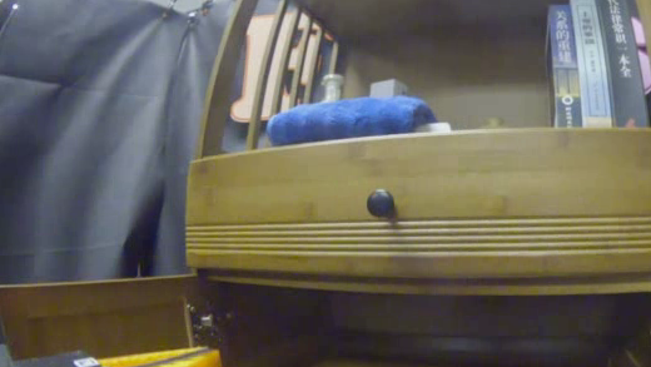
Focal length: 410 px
Query: Compute the depth of point (366, 39) in camera coordinates. Reply in plain English.
Result: Approximately 0.835 m.
Query: What's the depth of point (232, 360) in this frame? Reply in plain English.
Result: Its depth is about 0.503 m.
Query: Guess how far point (576, 222) is from the lens. Reply in plain English.
Result: 0.288 m, roughly.
Query: Which sits closer to the camera, point (195, 191) or point (317, 353), in this frame? Reply in plain English.
Result: Point (195, 191) is nearer.
Query: Looking at this photo, what's the depth of point (333, 108)? Reply in plain English.
Result: The depth is 0.460 m.
